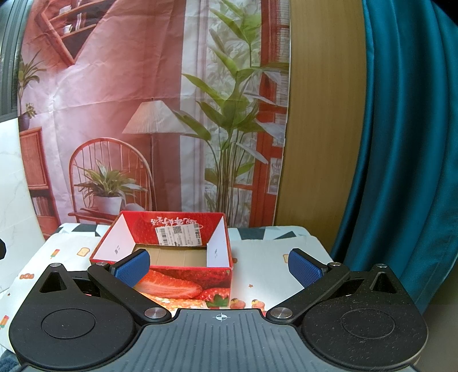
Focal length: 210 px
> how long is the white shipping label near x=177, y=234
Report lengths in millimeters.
~128 millimeters
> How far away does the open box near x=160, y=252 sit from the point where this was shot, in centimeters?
~62.0 centimeters
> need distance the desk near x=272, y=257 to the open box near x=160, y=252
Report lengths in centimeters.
~33.9 centimeters
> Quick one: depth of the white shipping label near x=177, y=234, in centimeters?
~61.7 centimeters
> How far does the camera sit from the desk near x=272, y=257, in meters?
~0.620 meters
